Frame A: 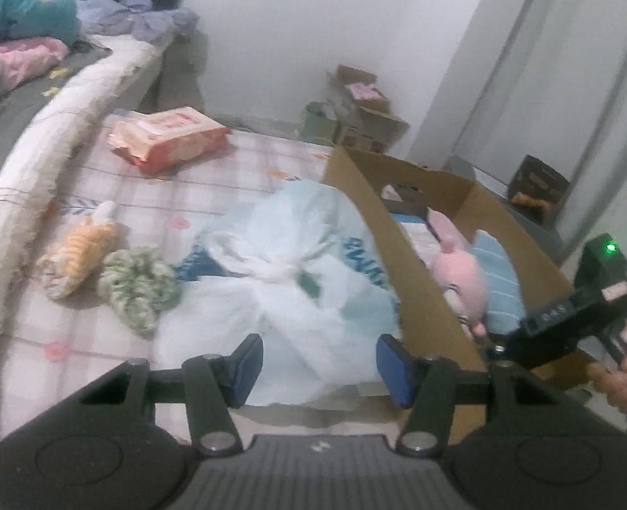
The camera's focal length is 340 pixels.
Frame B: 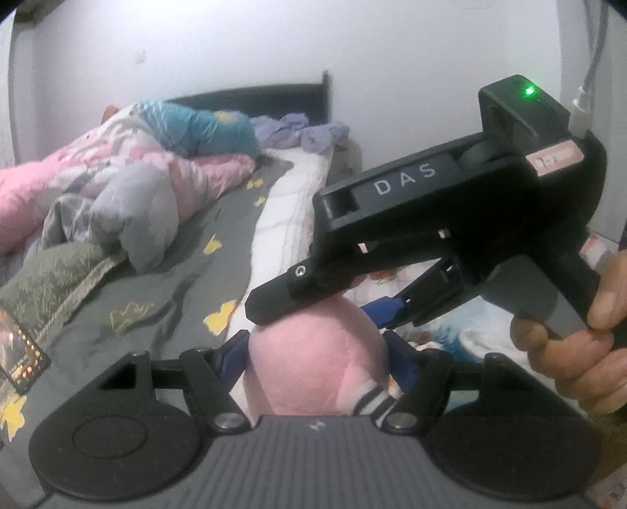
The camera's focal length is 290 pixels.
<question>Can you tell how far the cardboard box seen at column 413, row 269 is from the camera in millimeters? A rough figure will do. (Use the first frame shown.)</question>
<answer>283 mm</answer>
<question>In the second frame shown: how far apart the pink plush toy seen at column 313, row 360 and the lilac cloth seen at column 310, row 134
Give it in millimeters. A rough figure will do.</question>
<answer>1559 mm</answer>
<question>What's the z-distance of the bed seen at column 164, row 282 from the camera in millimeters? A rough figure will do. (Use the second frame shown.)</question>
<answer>458 mm</answer>
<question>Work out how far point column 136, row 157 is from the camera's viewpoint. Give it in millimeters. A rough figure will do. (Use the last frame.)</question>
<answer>759 mm</answer>
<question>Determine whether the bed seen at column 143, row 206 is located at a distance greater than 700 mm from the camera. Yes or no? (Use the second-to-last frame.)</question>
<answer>No</answer>
